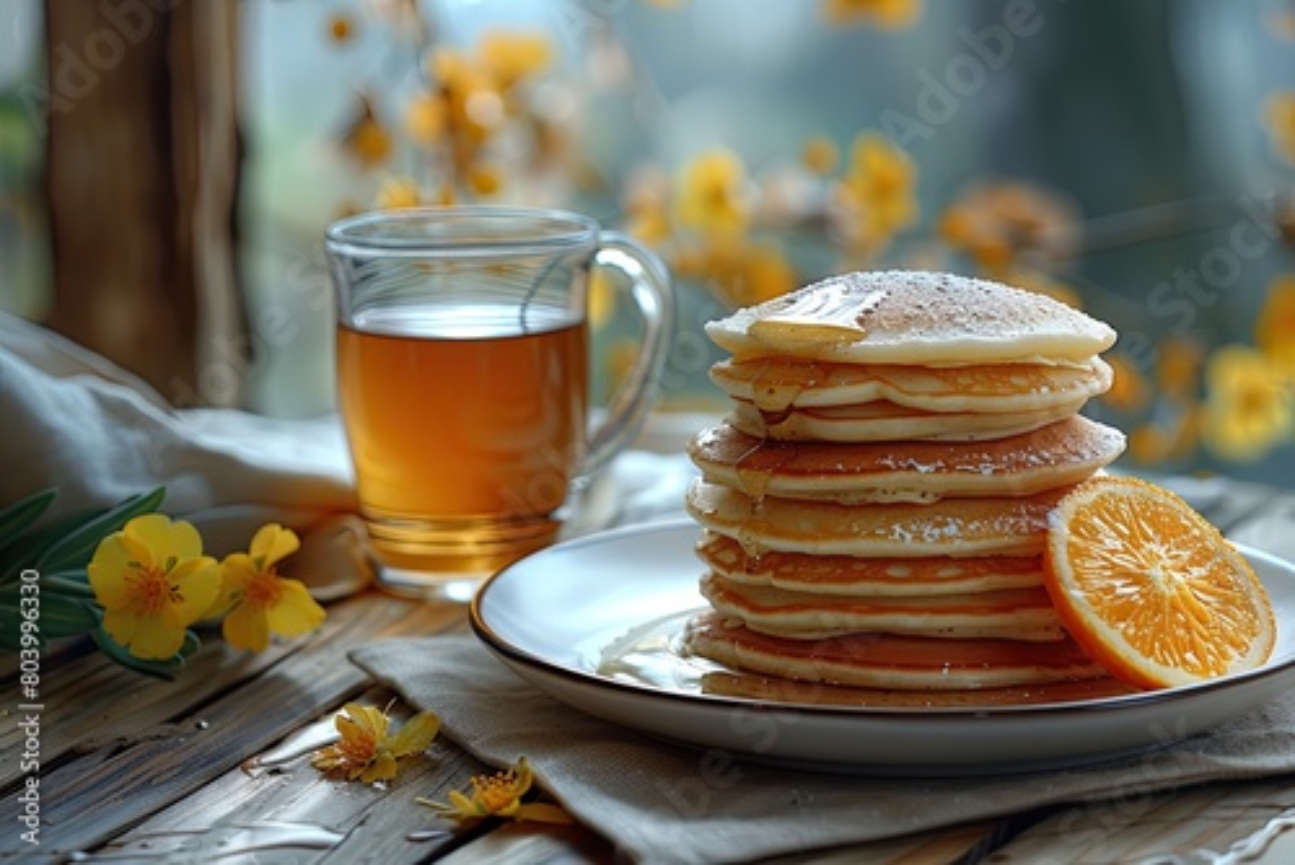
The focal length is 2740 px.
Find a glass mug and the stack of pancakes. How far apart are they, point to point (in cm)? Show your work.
Glass mug: pixel (477, 379), depth ≈ 84.6 cm
Stack of pancakes: pixel (897, 485), depth ≈ 66.9 cm
Offset in the image plane ≈ 11.7 cm
Depth offset = 84.6 − 66.9 = 17.7 cm
Straight-line distance = √(offset in the image plane² + depth offset²) = √(11.7² + 17.7²) = 21.2 cm
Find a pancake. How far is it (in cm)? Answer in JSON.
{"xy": [907, 462], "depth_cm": 67.0}
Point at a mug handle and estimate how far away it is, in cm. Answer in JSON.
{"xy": [648, 353], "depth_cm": 89.9}
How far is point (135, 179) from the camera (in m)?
1.18
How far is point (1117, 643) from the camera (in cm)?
65.6
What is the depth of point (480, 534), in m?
0.86
